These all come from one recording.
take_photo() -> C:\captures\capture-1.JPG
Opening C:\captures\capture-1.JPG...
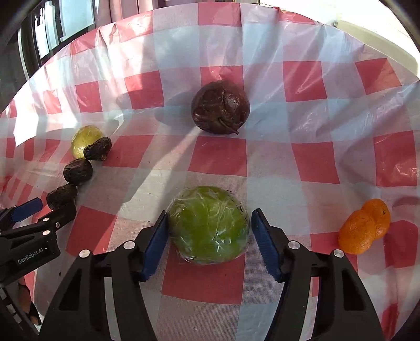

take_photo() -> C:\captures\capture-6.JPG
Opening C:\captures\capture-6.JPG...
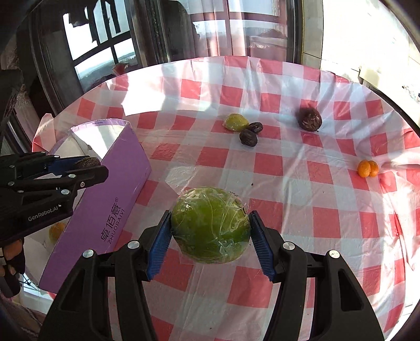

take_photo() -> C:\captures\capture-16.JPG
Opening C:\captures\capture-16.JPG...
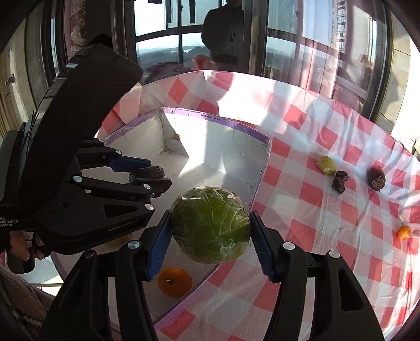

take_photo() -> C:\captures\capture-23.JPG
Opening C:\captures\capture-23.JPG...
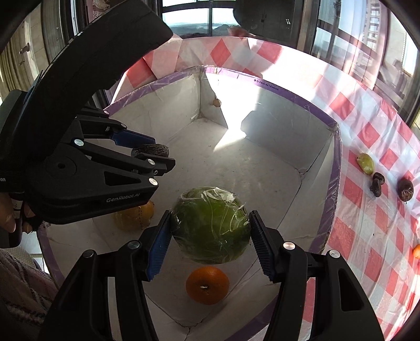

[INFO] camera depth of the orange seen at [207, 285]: 13 cm
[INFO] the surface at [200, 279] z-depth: 13 cm
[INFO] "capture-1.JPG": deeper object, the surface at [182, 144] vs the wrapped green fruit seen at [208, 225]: The surface at [182, 144]
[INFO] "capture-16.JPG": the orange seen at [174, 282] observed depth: 16 cm
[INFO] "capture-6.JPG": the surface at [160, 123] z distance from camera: 43 cm
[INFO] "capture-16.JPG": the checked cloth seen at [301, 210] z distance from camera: 28 cm
